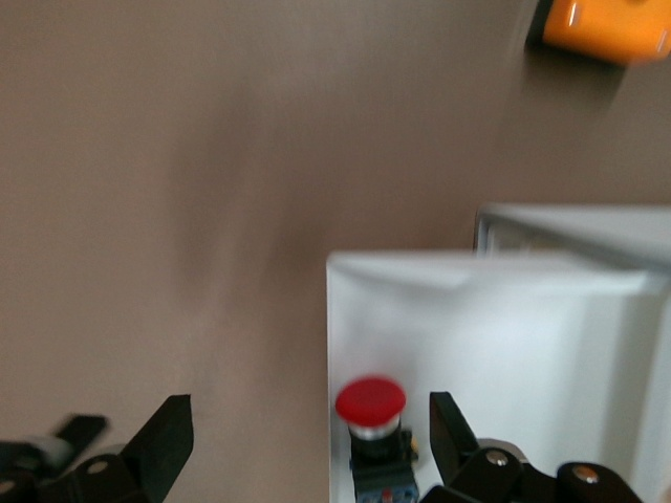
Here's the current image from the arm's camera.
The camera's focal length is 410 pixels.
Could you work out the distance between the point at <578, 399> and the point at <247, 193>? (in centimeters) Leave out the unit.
29.5

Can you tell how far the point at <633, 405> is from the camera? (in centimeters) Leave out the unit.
24.9

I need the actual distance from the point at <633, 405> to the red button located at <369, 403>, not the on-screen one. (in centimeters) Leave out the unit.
16.9

